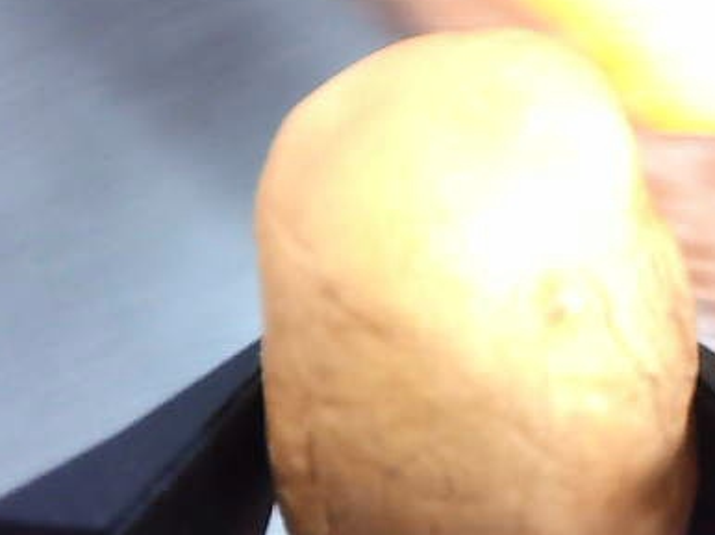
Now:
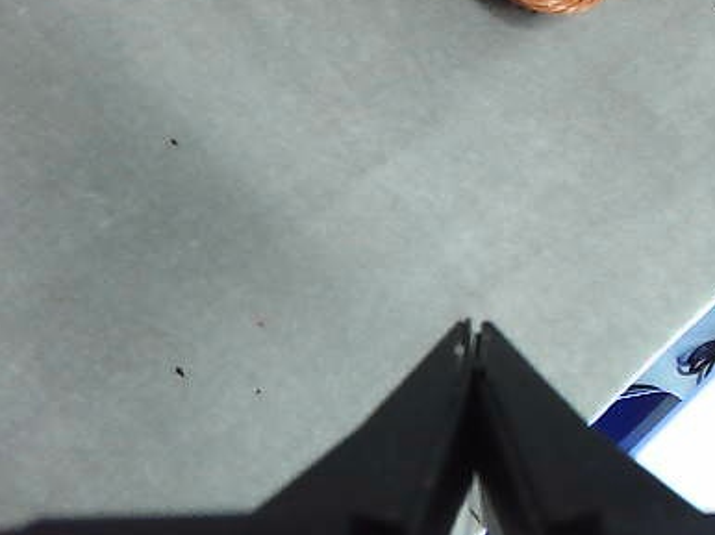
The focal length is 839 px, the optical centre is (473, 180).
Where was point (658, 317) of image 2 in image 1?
out of view
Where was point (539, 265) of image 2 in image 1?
out of view
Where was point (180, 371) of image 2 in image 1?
out of view
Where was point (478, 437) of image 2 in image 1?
on the gripper
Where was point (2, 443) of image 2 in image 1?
out of view
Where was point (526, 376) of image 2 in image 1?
on the gripper
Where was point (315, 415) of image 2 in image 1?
out of view
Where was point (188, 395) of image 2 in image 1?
out of view
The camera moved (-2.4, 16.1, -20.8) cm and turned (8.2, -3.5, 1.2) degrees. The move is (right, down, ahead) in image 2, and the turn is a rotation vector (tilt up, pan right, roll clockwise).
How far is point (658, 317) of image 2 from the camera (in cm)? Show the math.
Match in image 1: out of view, so can't triangulate
Estimated depth: about 46.4 cm
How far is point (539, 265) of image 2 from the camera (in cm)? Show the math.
Match in image 1: out of view, so can't triangulate
Estimated depth: about 46.3 cm
